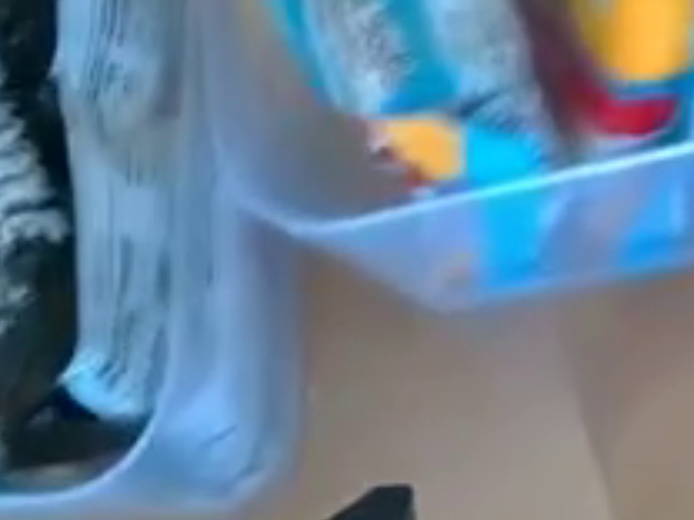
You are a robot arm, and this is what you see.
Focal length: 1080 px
**Question:** Estimate how far from the lens pixel x=608, y=218 is. (in mm) Say it as you would aloud.
**Answer:** two hundred seventeen millimetres

**Question:** Looking from the camera, how much further away is pixel x=405, y=231 than pixel x=472, y=98 (mm)? Say it as you would aloud.
**Answer:** thirty-two millimetres

**Question:** Taking depth into account, what's the distance between pixel x=418, y=121 and pixel x=472, y=98 (mm)? Say it as you would aloud.
**Answer:** ten millimetres

**Question:** depth from camera for pixel x=652, y=125
(in mm) Say it as you would aloud.
**Answer:** one hundred ninety-seven millimetres

